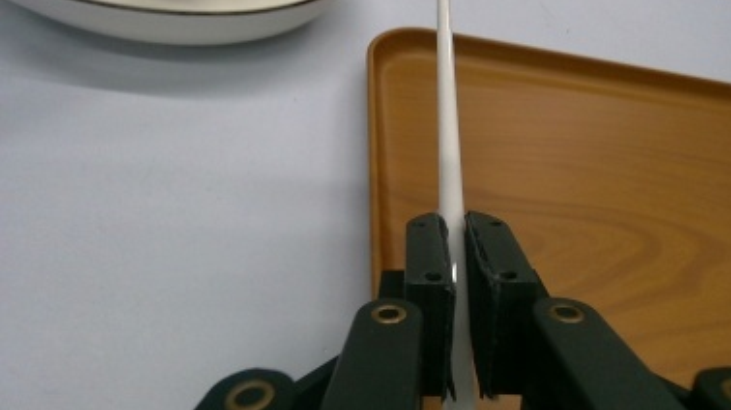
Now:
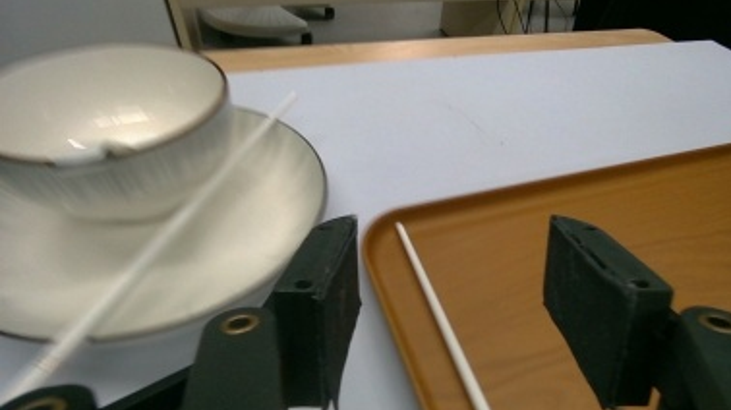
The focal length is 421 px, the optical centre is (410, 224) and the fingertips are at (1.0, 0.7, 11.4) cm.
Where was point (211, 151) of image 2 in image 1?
out of view
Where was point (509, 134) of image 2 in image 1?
[580, 26]
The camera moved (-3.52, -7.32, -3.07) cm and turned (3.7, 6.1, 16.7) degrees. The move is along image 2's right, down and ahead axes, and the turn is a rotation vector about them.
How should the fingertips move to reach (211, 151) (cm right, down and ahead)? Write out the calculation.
Match in image 1: out of view, so can't triangulate
Depth by eye ≈ 21.3 cm
Right of the camera = (x - centre x) × depth / focal length = (211 - 410) × 21.3 / 421 = -10.1 cm
Down from the camera = (y - centre y) × depth / focal length = (151 - 224) × 21.3 / 421 = -3.7 cm
From the fingertips = (right, down, depth) - fingertips = (-10.1, -3.7, 21.3) - (1.0, 0.7, 11.4) = (-11.1, -4.4, 9.9) cm
Between the fingers? no
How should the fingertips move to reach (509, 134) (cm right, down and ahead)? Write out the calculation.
Match in image 1: (580, 26)
Lens distortion: small
Without the rotation = (580, 26) rotated by (-3.7, -6.1, -16.7) degrees = (471, 32)
Shift in y = 32 - 134 = -102 px
Pixels from centre = 32 - 224 = -192 px
Depth = (focal length × move down - pixels from centre × move ahead) / shift = (421 × (-7.32) - (-192) × (-3.07)) / (-102) = (-3081.72 - 589.44) / (-102) = -3671.16 / (-102) = 36.0 cm
Right of the camera = (x - centre x) × depth / focal length = (509 - 410) × 36.0 / 421 = 8.5 cm
Down from the camera = (y - centre y) × depth / focal length = (134 - 224) × 36.0 / 421 = -7.7 cm
From the fingertips = (right, down, depth) - fingertips = (8.5, -7.7, 36.0) - (1.0, 0.7, 11.4) = (7.5, -8.4, 24.6) cm
Between the fingers? no
